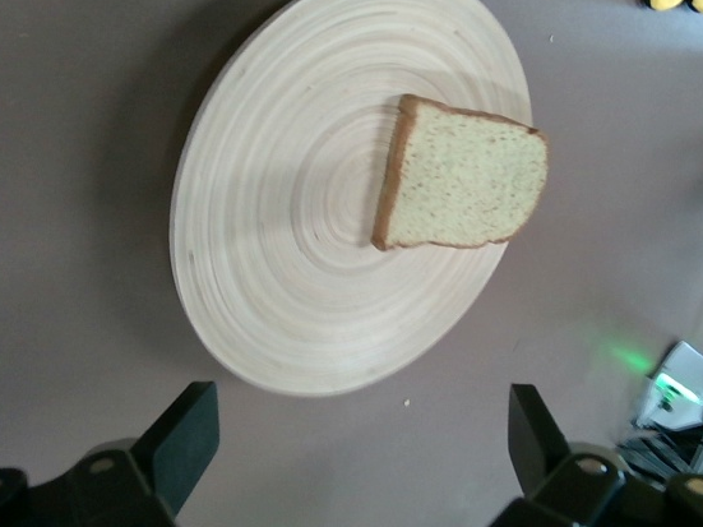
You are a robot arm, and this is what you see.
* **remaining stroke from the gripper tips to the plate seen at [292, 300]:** 7.3 inches
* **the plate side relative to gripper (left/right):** left
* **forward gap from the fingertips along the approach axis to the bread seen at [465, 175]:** 9.0 inches
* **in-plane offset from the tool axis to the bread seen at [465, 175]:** 2.5 inches to the right and 3.2 inches up
